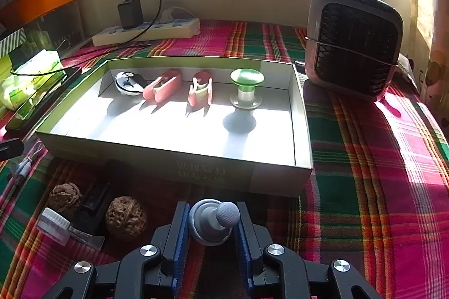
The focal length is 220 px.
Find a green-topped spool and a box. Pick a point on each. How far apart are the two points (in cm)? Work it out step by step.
Green-topped spool: at (246, 78), depth ≈ 20.3 cm
Box: at (219, 144), depth ≈ 18.9 cm
Gap in the image plane ≈ 7.1 cm
Depth gap = 20.3 − 18.9 = 1.4 cm
Distance = √(gap in the image plane² + depth gap²) = √(7.1² + 1.4²) = 7.2 cm
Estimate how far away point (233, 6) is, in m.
0.444
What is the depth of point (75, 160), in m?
0.182
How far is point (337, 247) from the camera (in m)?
0.122
